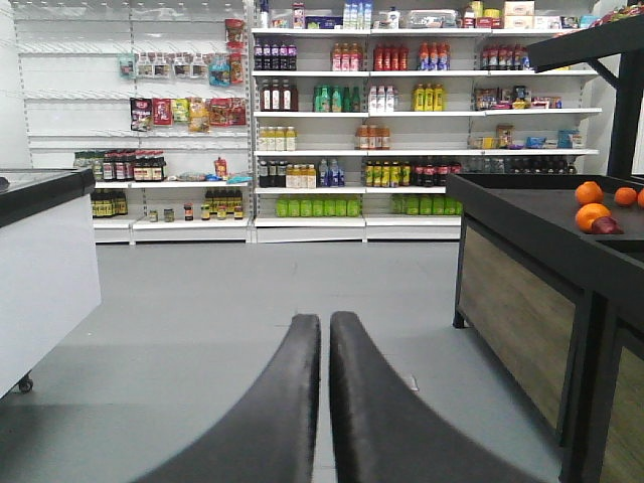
Comparing how far the spot at (425, 124) and the spot at (495, 359) are from the camera, the nearer is the spot at (495, 359).
In camera coordinates, the spot at (408, 87) has a depth of 4.00 meters.
Measured point to point, the spot at (148, 125) and the spot at (425, 124) are 2.23 meters apart.
